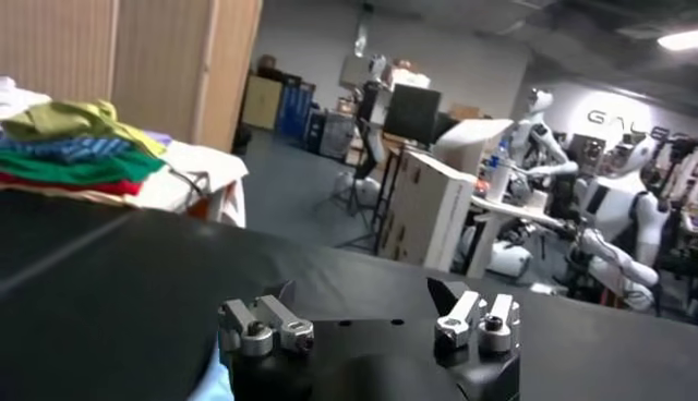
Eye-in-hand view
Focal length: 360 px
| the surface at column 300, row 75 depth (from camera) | 7.21 m |
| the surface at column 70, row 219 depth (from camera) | 0.52 m |
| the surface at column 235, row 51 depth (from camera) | 2.23 m |
